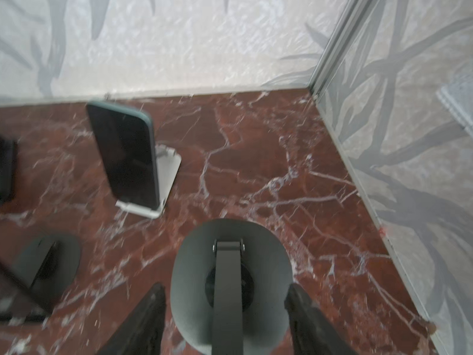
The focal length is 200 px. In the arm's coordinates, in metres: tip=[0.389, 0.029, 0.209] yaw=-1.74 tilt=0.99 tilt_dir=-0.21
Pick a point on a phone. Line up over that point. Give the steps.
Phone: pixel (122, 126)
Where the gripper would land: (211, 298)
Offset right in the picture ~ -0.100 m
Offset up in the picture ~ 0.146 m
Picture right, in the arm's axes = (cos(yaw), sin(yaw)) = (cos(-1.74), sin(-1.74)) = (-0.168, -0.986)
Picture up, in the arm's axes = (-sin(yaw), cos(yaw)) = (0.986, -0.168)
Move = offset right * picture right + offset up * picture up = -0.100 * (-0.168, -0.986) + 0.146 * (0.986, -0.168) = (0.161, 0.074) m
Goal = tip + move = (0.389, 0.029) + (0.161, 0.074) = (0.550, 0.103) m
Length of the move = sqrt(0.161**2 + 0.074**2) = 0.177 m
Already lined up (within 0.02 m)? 0.177 >= 0.02, so no
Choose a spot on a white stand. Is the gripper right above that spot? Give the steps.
White stand: pixel (168, 159)
Where the gripper would land: (211, 298)
Offset right in the picture ~ -0.079 m
Offset up in the picture ~ 0.195 m
Picture right, in the arm's axes = (cos(yaw), sin(yaw)) = (cos(-1.74), sin(-1.74)) = (-0.168, -0.986)
Picture up, in the arm's axes = (-sin(yaw), cos(yaw)) = (0.986, -0.168)
Move = offset right * picture right + offset up * picture up = -0.079 * (-0.168, -0.986) + 0.195 * (0.986, -0.168) = (0.206, 0.045) m
Goal = tip + move = (0.389, 0.029) + (0.206, 0.045) = (0.595, 0.074) m
Length of the move = sqrt(0.206**2 + 0.045**2) = 0.211 m
Lined up (within 0.02 m)? 0.211 >= 0.02, so no
